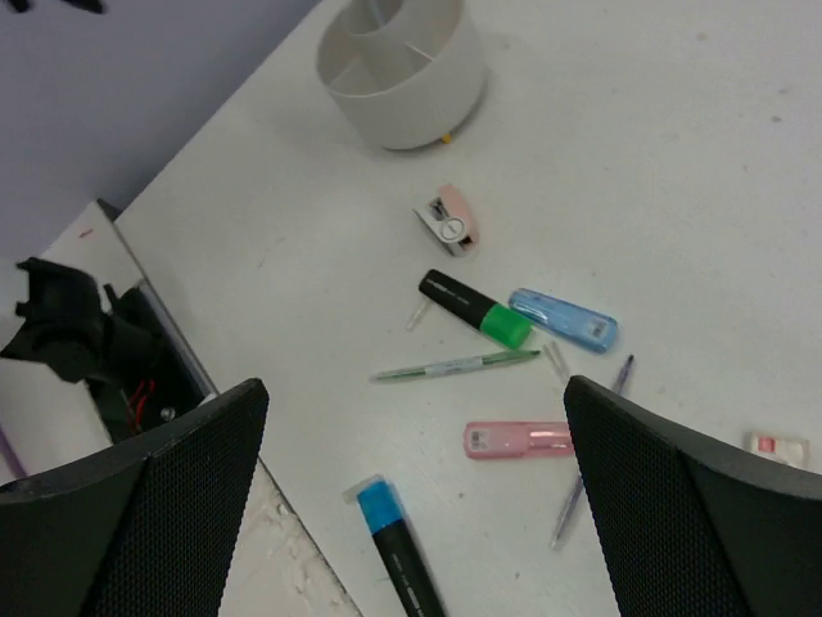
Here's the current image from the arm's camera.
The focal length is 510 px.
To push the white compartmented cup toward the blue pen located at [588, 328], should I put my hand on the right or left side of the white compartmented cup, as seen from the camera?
left
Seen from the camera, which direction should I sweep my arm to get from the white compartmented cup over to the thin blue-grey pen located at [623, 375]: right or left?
right
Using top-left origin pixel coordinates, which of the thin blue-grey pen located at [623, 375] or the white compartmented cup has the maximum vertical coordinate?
the thin blue-grey pen
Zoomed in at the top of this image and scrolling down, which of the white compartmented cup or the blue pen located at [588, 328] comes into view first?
the white compartmented cup
